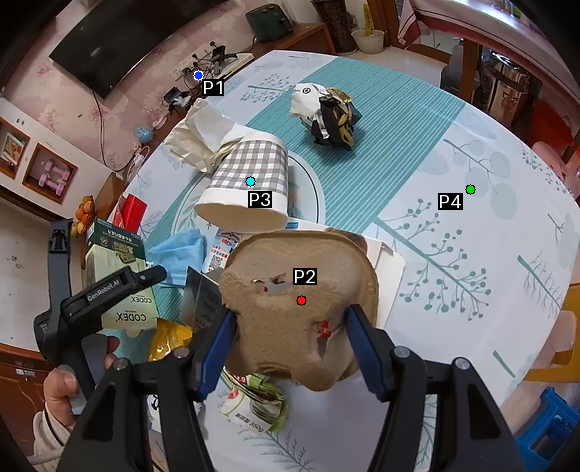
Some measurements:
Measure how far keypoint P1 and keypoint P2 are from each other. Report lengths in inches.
64.9 inches
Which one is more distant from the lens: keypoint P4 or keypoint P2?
keypoint P4
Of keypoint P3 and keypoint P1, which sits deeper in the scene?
keypoint P1
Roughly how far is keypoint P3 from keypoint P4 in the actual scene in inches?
7.8 inches
